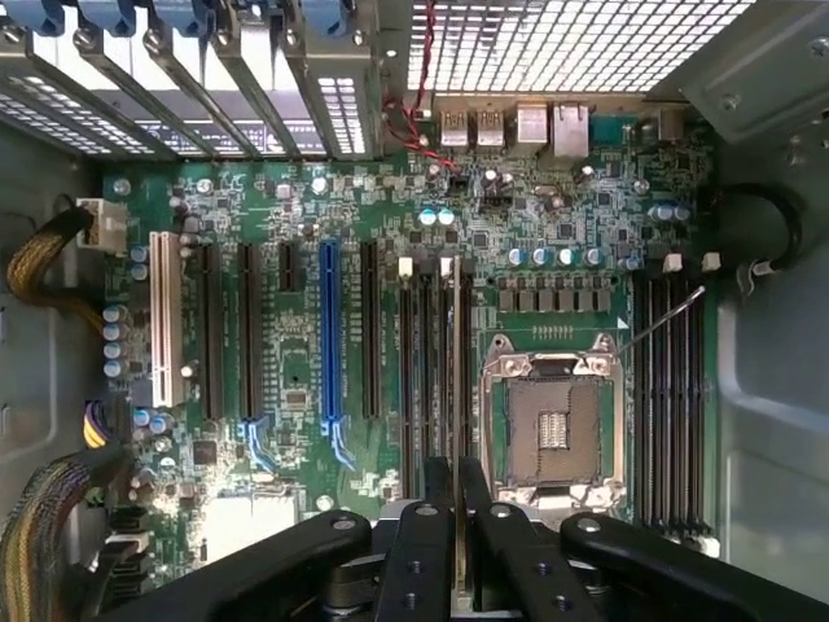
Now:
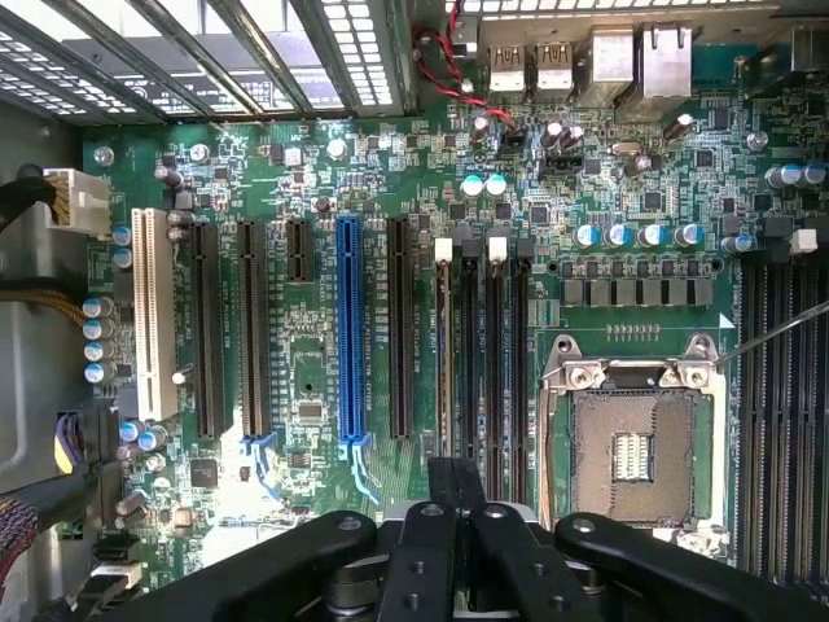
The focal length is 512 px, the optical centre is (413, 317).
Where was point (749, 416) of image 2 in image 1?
[640, 396]
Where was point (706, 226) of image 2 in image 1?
[606, 250]
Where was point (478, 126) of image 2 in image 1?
[432, 171]
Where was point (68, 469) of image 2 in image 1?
[99, 444]
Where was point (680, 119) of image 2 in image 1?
[584, 170]
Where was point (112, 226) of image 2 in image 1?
[128, 245]
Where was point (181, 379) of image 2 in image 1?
[189, 372]
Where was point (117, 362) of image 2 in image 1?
[130, 359]
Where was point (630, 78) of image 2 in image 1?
[545, 140]
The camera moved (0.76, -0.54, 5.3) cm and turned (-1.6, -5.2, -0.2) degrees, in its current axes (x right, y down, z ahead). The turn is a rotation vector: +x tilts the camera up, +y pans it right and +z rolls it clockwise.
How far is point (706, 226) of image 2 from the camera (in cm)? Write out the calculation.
Match in image 1: (606, 250)
Lens distortion: small
Without the rotation = (606, 250) rotated by (1.6, 5.2, 0.2) degrees = (662, 233)
Disparity in x = 662 - 706 = -44 px
Pixels from centre = 662 - 413 = 249 px
Depth = (focal length · move right - pixels from centre · move ahead) / disparity = (512 · 0.76 - 249 · 5.3) / (-44) = (389.12 - 1319.7) / (-44) = -930.58 / (-44) = 21.1 cm
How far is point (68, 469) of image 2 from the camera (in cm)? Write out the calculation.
Match in image 1: (99, 444)
Lens distortion: small
Without the rotation = (99, 444) rotated by (1.6, 5.2, 0.2) degrees = (161, 422)
Disparity in x = 161 - 68 = 93 px
Pixels from centre = 161 - 413 = -252 px
Depth = (focal length · move right - pixels from centre · move ahead) / disparity = (512 · 0.76 - (-252) · 5.3) / 93 = (389.12 - (-1335.6)) / 93 = 1724.72 / 93 = 18.5 cm
